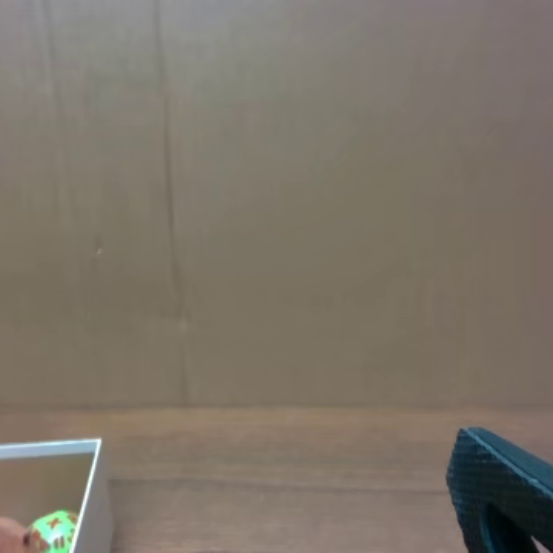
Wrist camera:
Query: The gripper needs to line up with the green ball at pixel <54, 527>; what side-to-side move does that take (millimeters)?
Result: Left: 127 millimeters.
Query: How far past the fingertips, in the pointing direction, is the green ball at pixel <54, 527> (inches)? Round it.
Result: 8 inches.
